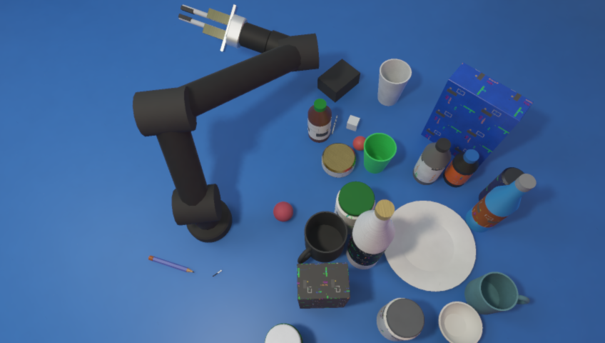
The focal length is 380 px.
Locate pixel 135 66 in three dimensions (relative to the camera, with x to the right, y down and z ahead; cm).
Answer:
(-49.4, -31.2, 113.9)

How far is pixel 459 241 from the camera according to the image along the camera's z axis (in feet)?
2.903

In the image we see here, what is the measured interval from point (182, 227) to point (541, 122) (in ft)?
3.186

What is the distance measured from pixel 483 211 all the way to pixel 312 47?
51.4 centimetres

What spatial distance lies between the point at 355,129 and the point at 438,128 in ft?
0.679

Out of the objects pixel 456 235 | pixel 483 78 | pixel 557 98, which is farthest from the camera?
pixel 557 98

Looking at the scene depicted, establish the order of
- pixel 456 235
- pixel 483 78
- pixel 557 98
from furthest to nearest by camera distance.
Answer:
pixel 557 98 → pixel 456 235 → pixel 483 78

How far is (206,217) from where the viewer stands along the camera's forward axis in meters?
0.791

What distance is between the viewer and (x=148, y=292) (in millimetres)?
860

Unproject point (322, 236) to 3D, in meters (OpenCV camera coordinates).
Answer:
(0.046, 0.153, 0.902)

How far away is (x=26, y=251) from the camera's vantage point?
906mm

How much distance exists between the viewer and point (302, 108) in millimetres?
1062

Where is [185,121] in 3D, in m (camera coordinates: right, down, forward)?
(-0.199, -0.084, 0.650)

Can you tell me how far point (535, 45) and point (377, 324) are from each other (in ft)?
3.070

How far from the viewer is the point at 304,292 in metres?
0.699

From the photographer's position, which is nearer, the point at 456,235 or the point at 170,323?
the point at 170,323

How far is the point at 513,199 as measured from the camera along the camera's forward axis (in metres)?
0.747

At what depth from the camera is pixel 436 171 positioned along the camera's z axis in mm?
885

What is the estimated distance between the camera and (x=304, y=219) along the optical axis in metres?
0.925

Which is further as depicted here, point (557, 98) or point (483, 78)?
point (557, 98)

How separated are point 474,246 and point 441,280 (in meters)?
0.114

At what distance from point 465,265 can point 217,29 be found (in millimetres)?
770
